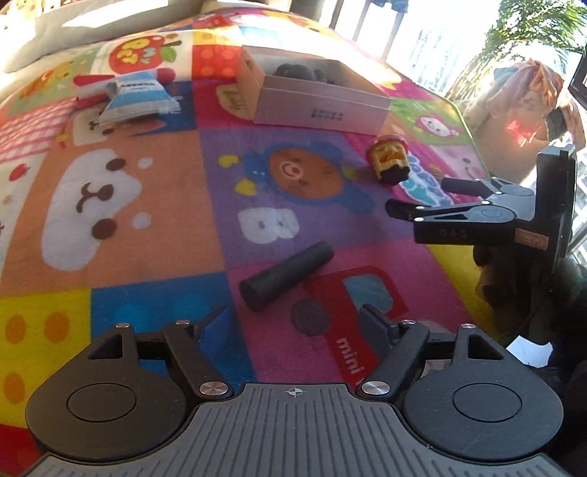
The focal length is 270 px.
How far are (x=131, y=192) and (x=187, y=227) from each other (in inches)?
2.68

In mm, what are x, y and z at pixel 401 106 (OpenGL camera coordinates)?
(242, 306, -532)

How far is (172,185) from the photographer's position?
0.736 feet

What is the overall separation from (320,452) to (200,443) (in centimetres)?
2.3

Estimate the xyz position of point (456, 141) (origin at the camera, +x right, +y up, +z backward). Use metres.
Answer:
(0.346, 0.214, -0.483)

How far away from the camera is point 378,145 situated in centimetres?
28.9

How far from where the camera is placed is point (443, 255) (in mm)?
254

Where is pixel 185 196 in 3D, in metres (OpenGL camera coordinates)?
(-0.093, 0.039, -0.219)

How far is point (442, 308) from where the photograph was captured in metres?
0.210

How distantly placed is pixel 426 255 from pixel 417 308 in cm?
6.6

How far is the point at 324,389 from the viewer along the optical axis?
61 mm

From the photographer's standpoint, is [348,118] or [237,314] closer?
[237,314]

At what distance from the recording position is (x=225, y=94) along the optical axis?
0.370m

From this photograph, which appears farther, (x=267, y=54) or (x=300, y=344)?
(x=267, y=54)

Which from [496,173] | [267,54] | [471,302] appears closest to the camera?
[471,302]

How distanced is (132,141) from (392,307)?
307 millimetres

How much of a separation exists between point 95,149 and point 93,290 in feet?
0.588

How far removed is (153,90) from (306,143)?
204 millimetres

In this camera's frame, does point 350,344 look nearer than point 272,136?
Yes

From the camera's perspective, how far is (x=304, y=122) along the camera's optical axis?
33.8cm

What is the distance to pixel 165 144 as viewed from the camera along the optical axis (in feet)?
0.848

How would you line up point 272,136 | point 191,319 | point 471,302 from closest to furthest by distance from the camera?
1. point 191,319
2. point 471,302
3. point 272,136

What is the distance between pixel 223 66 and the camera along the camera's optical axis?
0.416 m
